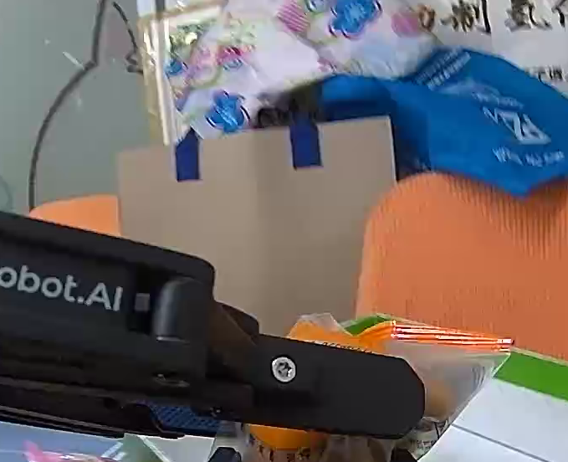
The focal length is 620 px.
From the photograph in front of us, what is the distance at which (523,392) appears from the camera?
13.14 inches

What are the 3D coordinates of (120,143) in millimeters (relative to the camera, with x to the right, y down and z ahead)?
(-335, -184, 1248)

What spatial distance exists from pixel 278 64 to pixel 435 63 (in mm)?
228

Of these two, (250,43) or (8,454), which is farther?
(250,43)

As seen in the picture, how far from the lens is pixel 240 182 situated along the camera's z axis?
0.85m

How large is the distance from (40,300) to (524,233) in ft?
2.08

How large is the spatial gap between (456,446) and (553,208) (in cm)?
36.7

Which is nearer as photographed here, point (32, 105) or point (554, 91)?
point (554, 91)

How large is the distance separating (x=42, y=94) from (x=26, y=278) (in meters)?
1.37

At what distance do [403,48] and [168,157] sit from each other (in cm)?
36.5

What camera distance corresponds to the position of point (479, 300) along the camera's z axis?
0.64m

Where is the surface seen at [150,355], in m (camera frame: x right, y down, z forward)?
(-0.018, 0.017, 0.083)

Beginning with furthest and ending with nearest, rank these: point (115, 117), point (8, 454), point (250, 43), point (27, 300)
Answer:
point (115, 117)
point (250, 43)
point (8, 454)
point (27, 300)

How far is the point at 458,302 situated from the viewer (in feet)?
2.14

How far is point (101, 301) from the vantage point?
82 millimetres

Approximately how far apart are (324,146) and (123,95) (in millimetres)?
576

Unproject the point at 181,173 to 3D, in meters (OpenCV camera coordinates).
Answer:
(-0.146, -0.083, 0.882)

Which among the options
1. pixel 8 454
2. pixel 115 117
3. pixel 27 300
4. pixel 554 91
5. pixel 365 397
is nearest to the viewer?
pixel 27 300

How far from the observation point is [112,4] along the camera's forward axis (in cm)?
119.3

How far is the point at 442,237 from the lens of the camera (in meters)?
0.67

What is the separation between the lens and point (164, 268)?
0.277ft

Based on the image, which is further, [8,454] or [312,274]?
[312,274]

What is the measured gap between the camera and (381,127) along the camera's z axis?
2.613 feet
